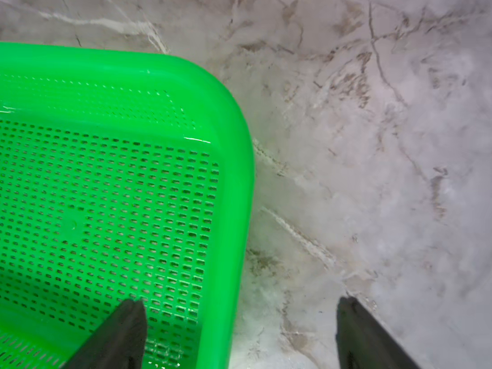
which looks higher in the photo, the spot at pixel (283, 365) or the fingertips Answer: The fingertips
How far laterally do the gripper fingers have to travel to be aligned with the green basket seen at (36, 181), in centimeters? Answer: Left by 21.1 centimeters
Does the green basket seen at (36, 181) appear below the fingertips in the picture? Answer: No
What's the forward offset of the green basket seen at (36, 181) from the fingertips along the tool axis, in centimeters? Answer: ~19.4 centimeters
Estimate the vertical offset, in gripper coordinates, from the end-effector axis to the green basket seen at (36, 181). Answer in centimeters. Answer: Down by 8.4 centimeters
